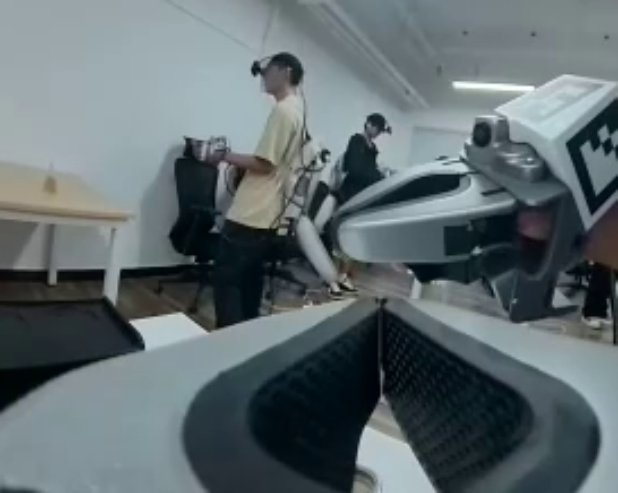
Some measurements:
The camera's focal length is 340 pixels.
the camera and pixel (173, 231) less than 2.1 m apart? No
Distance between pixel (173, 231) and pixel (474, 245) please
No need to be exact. That's roughly 2.8 m.
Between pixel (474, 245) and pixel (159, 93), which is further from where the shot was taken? Pixel (159, 93), I'd say.
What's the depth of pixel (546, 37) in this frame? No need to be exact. Somewhere near 3.2 m.
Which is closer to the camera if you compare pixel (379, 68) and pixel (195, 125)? I'd say pixel (195, 125).
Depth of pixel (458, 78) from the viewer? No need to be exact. 4.5 m from the camera.
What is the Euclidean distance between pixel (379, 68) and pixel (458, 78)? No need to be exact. It comes to 1.6 m.
